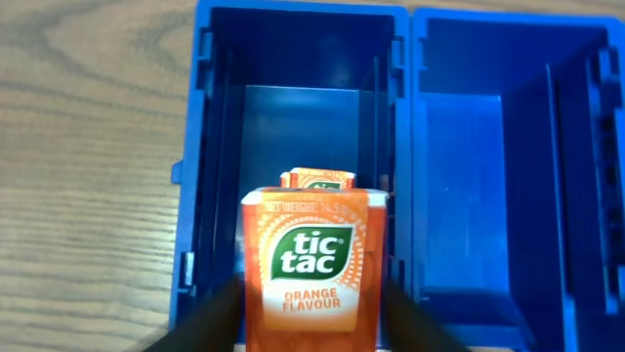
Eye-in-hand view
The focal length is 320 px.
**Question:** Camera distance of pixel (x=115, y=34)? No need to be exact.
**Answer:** 22 cm from the camera.

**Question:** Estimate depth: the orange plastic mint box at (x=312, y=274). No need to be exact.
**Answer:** It's roughly 9 cm from the lens.

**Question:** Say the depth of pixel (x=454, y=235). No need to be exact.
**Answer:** About 21 cm.

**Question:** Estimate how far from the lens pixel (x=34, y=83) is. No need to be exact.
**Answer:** Depth: 22 cm.

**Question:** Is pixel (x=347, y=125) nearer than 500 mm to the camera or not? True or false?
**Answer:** True

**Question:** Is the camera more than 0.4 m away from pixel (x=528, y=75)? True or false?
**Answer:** False

